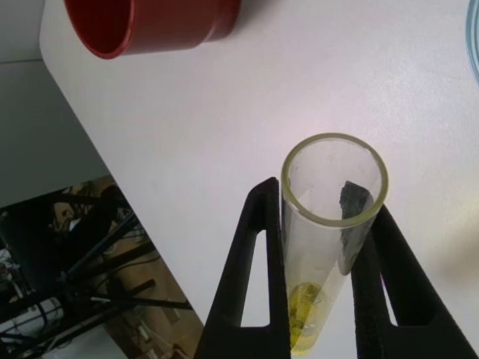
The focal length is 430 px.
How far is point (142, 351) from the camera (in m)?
2.601
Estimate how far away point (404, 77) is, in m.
0.242
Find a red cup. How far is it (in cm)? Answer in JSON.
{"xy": [148, 9], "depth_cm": 24.1}
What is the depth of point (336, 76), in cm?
27.0
